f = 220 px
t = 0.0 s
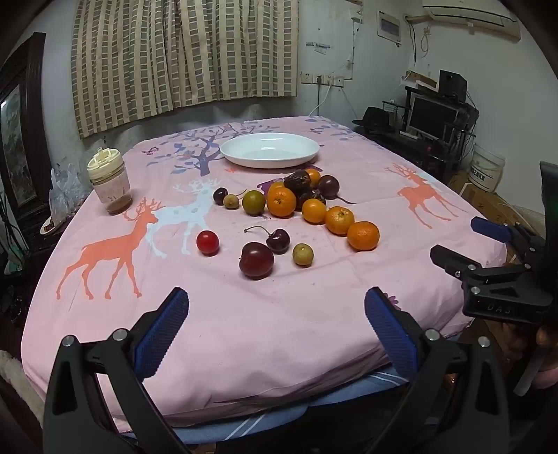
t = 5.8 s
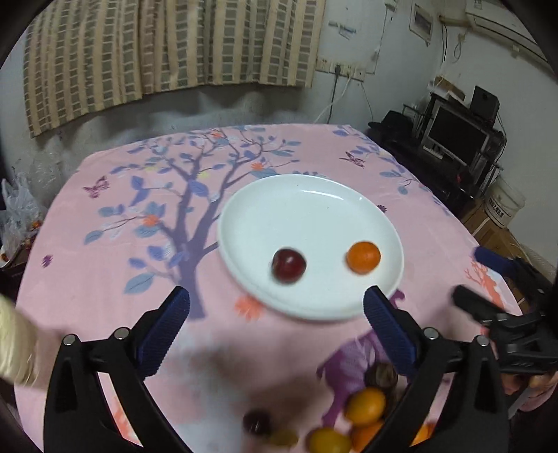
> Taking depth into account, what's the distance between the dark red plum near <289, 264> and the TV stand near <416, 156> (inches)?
roughly 44.0 inches
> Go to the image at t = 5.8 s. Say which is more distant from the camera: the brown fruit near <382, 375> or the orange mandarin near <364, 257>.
the orange mandarin
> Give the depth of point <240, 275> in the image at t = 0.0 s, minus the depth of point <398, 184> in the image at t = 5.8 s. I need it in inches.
-7.6 inches
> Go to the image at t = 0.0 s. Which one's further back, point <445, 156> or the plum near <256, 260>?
point <445, 156>
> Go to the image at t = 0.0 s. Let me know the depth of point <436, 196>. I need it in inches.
roughly 15.3 inches
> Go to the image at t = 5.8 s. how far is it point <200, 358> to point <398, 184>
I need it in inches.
roughly 20.0 inches
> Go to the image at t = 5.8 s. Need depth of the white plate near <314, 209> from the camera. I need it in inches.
roughly 13.7 inches
